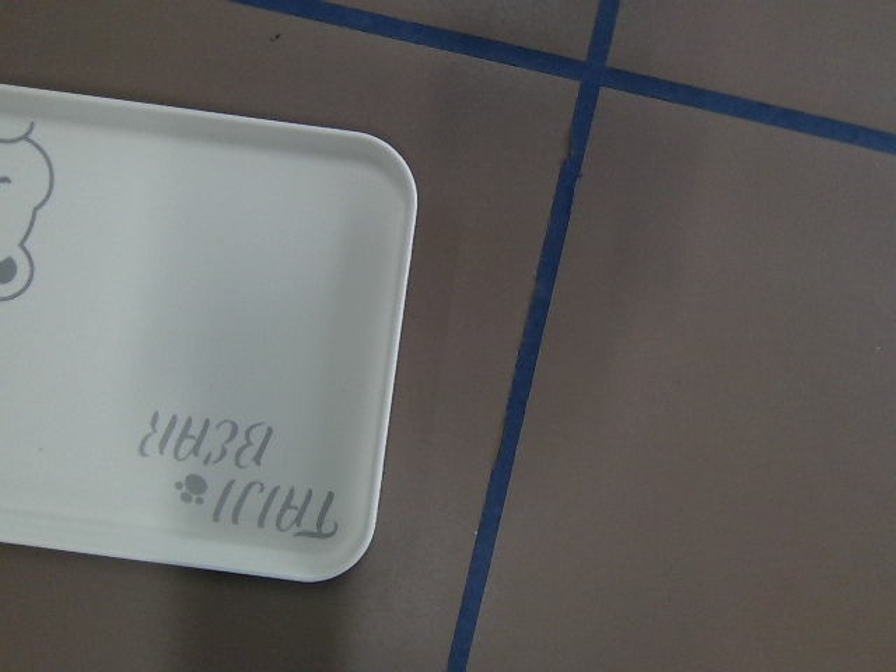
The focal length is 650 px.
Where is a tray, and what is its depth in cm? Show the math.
Pixel: (203, 265)
Edges: (155, 560), (212, 114)
Size in pixels = √((212 - 155)² + (560 - 114)²) = 450 px
Actual size ≈ 22.6 cm
Distance = focal length · actual size / size in pixels = 650 · 22.6 / 450 = 32.6 cm
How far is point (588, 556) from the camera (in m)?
0.337
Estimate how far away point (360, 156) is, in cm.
32.3
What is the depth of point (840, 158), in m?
0.331
